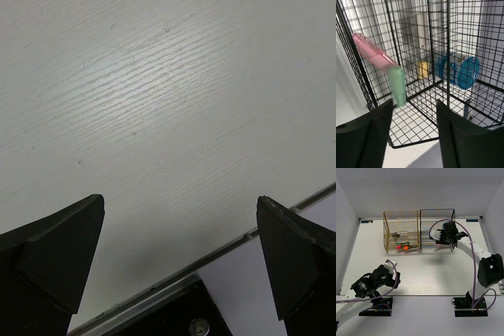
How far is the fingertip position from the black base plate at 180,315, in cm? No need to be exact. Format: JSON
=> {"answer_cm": 16}
